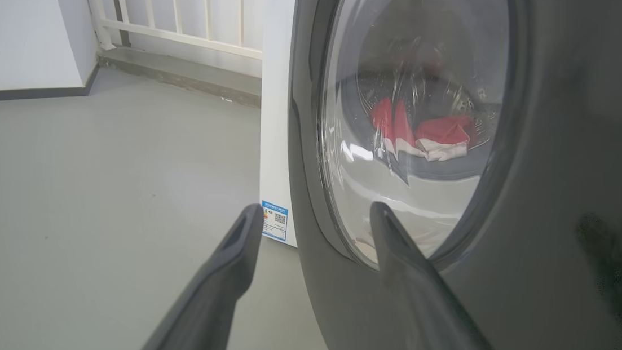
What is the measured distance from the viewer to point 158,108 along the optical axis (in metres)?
1.311

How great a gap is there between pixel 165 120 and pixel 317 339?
44.27 inches

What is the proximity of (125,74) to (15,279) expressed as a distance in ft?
4.558

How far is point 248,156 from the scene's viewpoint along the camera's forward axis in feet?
3.488

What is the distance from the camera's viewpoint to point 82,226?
2.373ft

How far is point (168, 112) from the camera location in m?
1.287

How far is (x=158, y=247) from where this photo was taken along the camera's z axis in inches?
27.25

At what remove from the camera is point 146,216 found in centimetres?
77.3

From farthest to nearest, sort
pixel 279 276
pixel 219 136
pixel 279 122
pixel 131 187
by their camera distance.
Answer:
1. pixel 219 136
2. pixel 131 187
3. pixel 279 276
4. pixel 279 122

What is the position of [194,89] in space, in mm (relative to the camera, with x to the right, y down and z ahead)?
(-628, -462, 1467)

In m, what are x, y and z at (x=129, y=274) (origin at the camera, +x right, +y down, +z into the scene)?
(-0.409, 0.224, 0.625)

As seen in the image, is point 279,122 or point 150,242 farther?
point 150,242

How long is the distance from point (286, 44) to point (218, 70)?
118.3 cm

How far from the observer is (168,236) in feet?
2.375

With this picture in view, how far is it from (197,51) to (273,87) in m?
1.205

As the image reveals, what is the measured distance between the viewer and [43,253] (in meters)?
0.645

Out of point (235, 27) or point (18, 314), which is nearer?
point (18, 314)

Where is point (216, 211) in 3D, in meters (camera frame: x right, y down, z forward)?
(-0.277, 0.107, 0.814)

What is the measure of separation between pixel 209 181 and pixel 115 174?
0.312 m

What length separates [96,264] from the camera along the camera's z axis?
63.7 centimetres

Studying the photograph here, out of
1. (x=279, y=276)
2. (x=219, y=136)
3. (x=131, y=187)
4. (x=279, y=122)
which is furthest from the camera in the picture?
(x=219, y=136)

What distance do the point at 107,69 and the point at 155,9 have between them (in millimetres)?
601
